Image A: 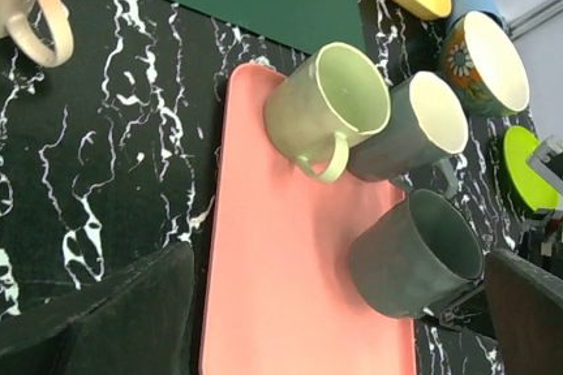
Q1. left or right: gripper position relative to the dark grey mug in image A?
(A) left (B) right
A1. (A)

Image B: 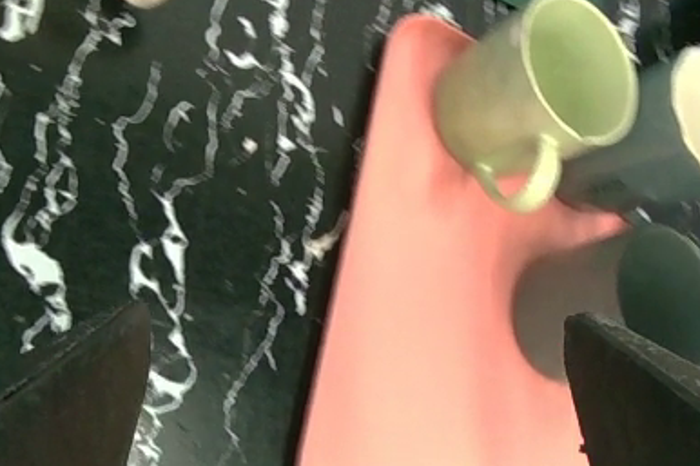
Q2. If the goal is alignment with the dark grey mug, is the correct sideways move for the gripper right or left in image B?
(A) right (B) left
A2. (A)

